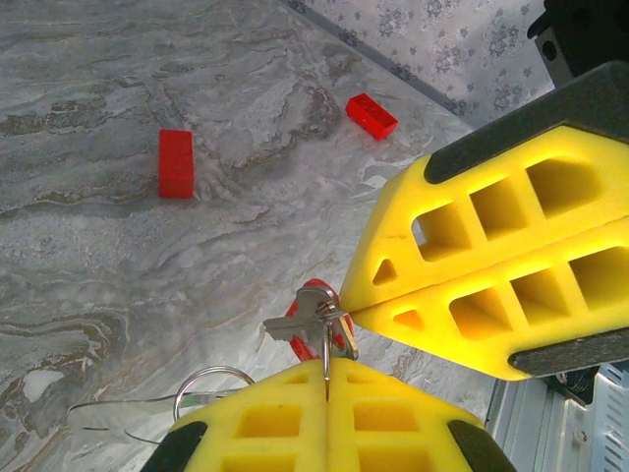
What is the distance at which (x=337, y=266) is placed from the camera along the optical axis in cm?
37.1

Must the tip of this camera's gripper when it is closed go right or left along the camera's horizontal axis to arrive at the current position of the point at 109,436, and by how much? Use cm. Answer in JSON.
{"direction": "left", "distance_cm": 13.5}

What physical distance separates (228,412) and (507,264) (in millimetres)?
59

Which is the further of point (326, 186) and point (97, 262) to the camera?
point (326, 186)

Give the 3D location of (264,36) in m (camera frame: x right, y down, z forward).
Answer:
(-0.080, -0.292, 0.560)

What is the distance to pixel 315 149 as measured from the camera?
45.7 cm

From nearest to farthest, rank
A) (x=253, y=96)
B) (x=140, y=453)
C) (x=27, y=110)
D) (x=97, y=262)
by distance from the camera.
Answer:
1. (x=140, y=453)
2. (x=97, y=262)
3. (x=27, y=110)
4. (x=253, y=96)

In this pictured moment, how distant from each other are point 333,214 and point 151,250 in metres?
0.180

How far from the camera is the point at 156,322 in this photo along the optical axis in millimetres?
292

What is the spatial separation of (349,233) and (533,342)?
0.324 meters

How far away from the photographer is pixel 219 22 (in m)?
0.546

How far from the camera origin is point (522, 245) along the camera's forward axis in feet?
0.241

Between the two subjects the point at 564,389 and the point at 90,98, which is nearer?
the point at 564,389

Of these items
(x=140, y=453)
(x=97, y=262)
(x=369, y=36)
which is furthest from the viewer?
(x=369, y=36)

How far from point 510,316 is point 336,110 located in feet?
1.551

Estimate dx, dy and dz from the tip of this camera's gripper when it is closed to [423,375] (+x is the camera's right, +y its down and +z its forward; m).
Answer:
(0.089, 0.086, 0.242)

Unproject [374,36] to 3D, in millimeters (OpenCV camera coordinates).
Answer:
(98, -352, 675)

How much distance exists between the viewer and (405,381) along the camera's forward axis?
326 millimetres

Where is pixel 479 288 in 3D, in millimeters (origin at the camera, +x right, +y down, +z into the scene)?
(32, 11, 78)

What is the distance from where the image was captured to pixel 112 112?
393mm

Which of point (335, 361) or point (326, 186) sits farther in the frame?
point (326, 186)

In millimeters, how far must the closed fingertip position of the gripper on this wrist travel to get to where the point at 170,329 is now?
232

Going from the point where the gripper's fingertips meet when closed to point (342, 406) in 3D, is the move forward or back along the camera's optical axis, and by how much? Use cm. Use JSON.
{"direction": "back", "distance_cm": 2.4}

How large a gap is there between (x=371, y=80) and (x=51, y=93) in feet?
1.352

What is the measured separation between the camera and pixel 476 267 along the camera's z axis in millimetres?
77

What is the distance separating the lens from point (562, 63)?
0.335 ft
